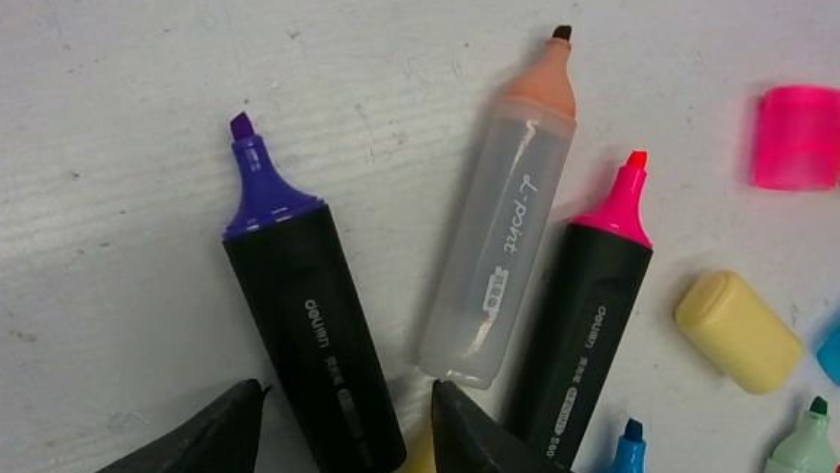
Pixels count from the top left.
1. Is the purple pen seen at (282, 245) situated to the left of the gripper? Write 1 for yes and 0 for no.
1
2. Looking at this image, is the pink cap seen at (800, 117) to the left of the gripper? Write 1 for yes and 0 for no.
0
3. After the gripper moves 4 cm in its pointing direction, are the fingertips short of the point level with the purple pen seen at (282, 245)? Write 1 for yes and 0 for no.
0
